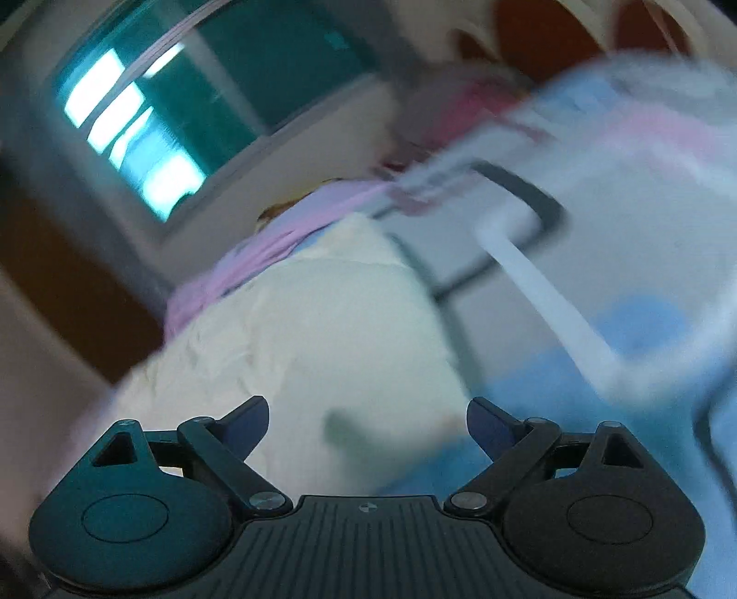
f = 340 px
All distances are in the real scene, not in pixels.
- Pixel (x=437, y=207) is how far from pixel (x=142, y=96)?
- 192 cm.
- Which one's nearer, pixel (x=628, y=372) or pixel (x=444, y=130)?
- Pixel (x=628, y=372).
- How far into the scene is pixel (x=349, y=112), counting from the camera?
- 157 cm.
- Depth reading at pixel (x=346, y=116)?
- 158 cm.
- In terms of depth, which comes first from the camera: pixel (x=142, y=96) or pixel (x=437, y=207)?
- Pixel (x=437, y=207).
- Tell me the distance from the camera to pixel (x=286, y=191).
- 170 cm.
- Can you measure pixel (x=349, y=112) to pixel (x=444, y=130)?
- 72 cm.
